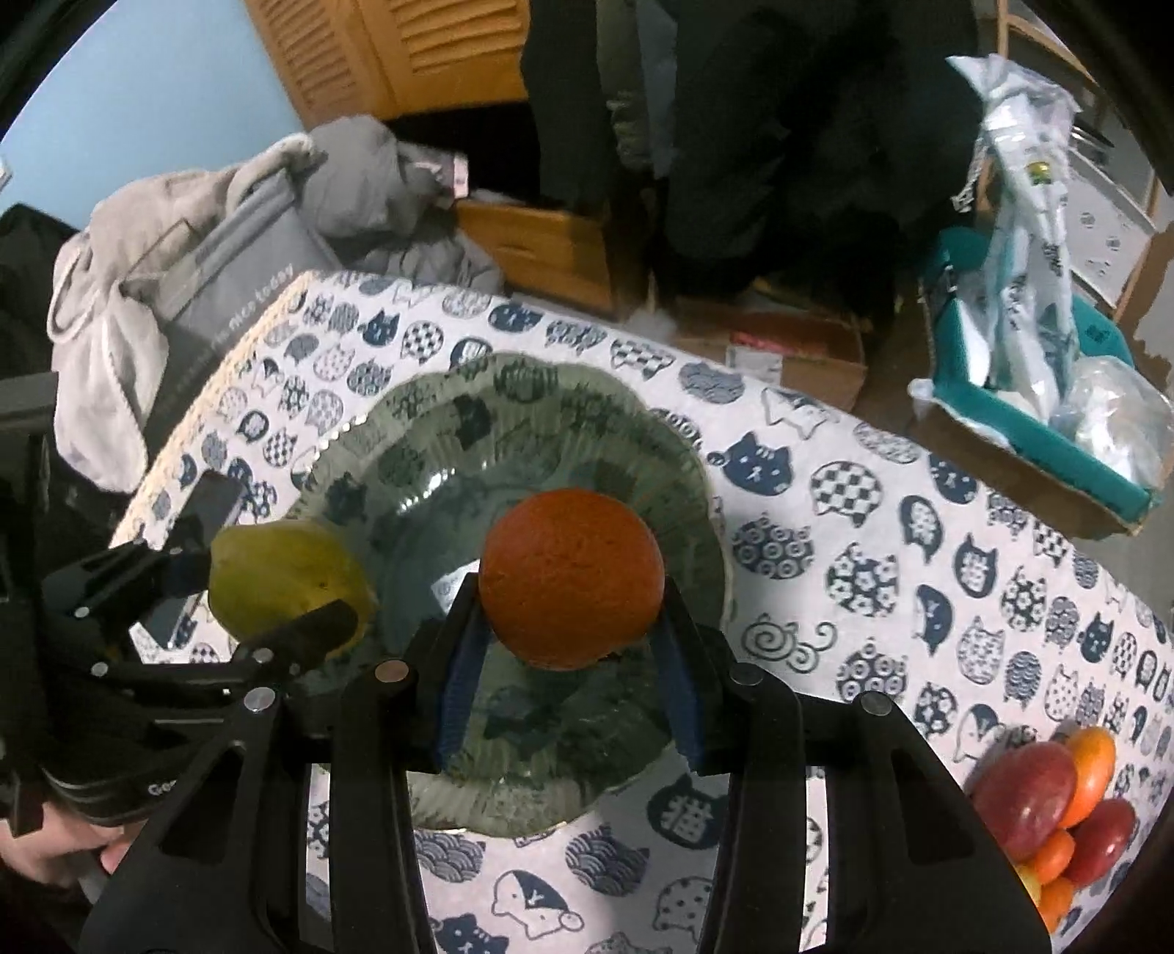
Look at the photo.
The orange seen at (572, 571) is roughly 4 centimetres across.
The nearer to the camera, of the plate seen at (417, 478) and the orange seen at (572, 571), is the orange.
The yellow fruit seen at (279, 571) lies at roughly 14 centimetres from the camera.
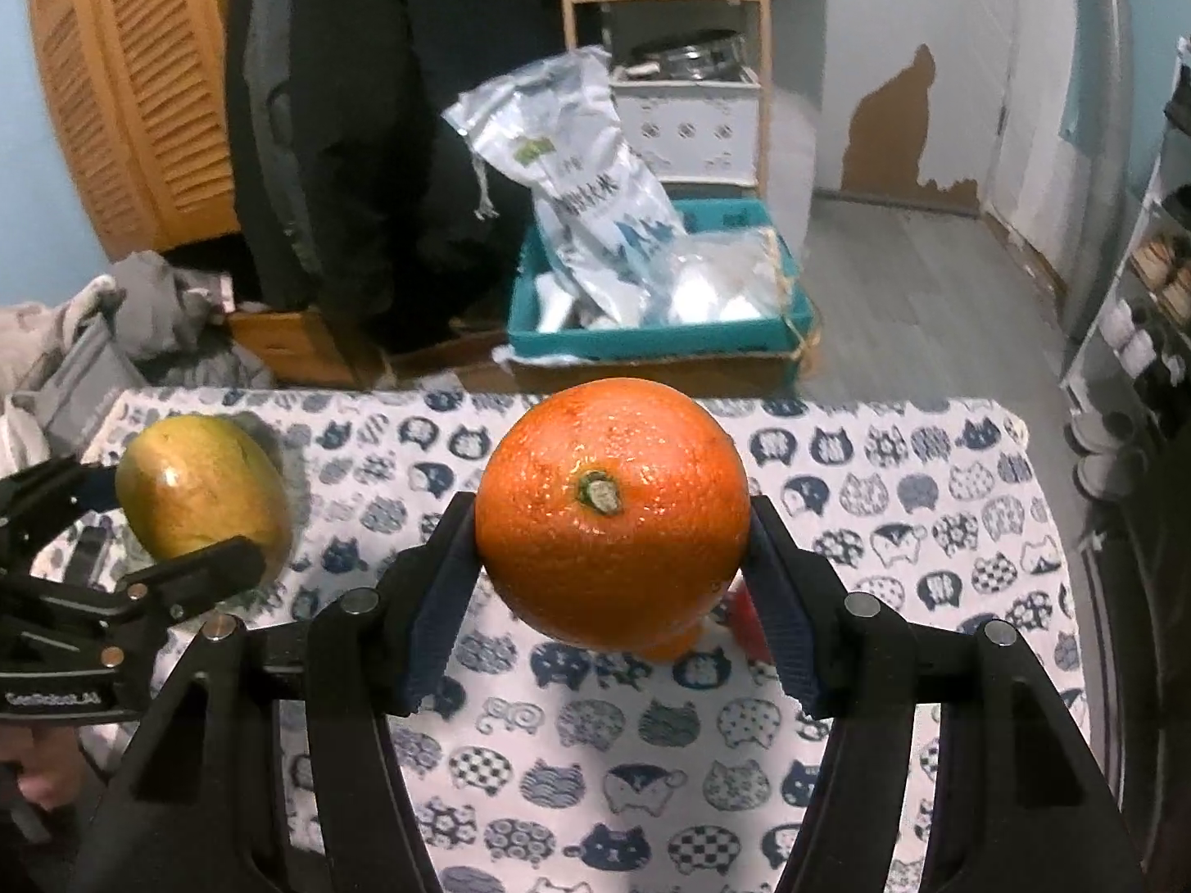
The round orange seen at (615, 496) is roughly 5 centimetres across.
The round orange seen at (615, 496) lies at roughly 9 centimetres from the camera.
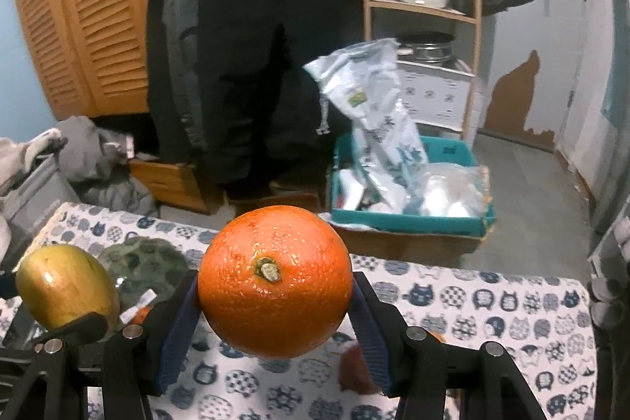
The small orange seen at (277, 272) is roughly 6 centimetres across.
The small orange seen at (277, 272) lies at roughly 9 centimetres from the camera.
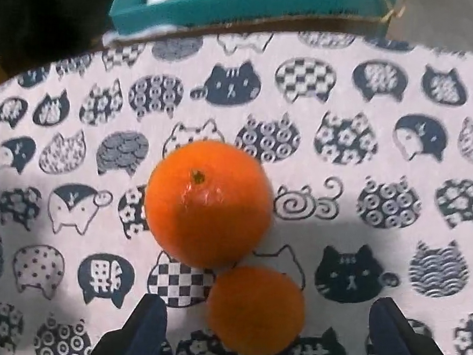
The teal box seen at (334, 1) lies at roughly 32 centimetres from the camera.
